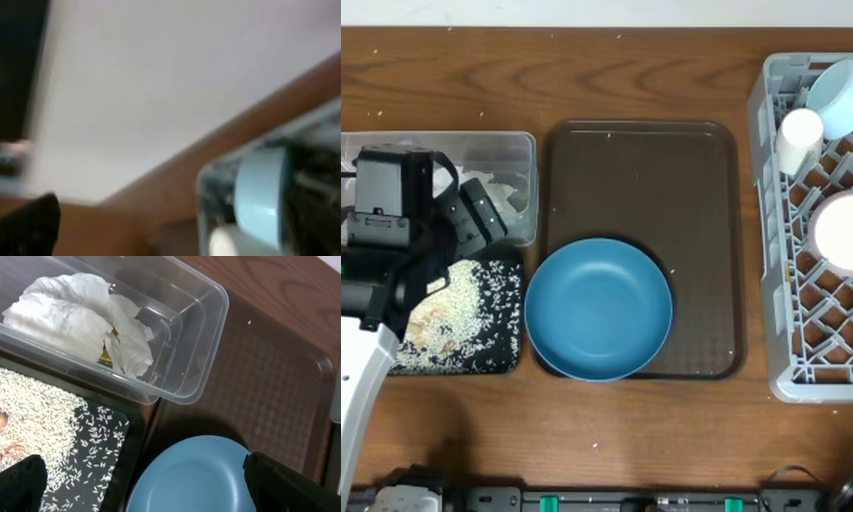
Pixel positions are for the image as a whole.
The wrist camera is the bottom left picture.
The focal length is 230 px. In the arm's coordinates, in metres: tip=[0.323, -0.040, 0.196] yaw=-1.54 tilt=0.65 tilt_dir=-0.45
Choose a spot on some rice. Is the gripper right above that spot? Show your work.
Rice: pixel (8, 412)
Where the gripper would land: (88, 427)
Gap right in the image ≈ -0.089 m
Gap up in the image ≈ 0.019 m
Image right, in the arm's axes = (cos(yaw), sin(yaw)) = (cos(-1.54), sin(-1.54)) = (0.031, -1.000)
Image up, in the arm's axes = (-sin(yaw), cos(yaw)) = (1.000, 0.031)
Move = gap right * image right + gap up * image up = -0.089 * (0.031, -1.000) + 0.019 * (1.000, 0.031) = (0.016, 0.090) m
New position = tip + move = (0.323, -0.040) + (0.016, 0.090) = (0.339, 0.050) m
Length of the move = sqrt(0.016^2 + 0.090^2) = 0.091 m
Lined up (within 0.02 m)? 0.091 >= 0.02, so no
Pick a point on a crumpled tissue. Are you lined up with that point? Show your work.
Crumpled tissue: pixel (79, 321)
Where the gripper would land: (88, 427)
Gap right in the image ≈ -0.020 m
Gap up in the image ≈ 0.109 m
Image right, in the arm's axes = (cos(yaw), sin(yaw)) = (cos(-1.54), sin(-1.54)) = (0.031, -1.000)
Image up, in the arm's axes = (-sin(yaw), cos(yaw)) = (1.000, 0.031)
Move = gap right * image right + gap up * image up = -0.020 * (0.031, -1.000) + 0.109 * (1.000, 0.031) = (0.108, 0.023) m
New position = tip + move = (0.323, -0.040) + (0.108, 0.023) = (0.431, -0.017) m
Length of the move = sqrt(0.108^2 + 0.023^2) = 0.110 m
Lined up (within 0.02 m)? 0.110 >= 0.02, so no
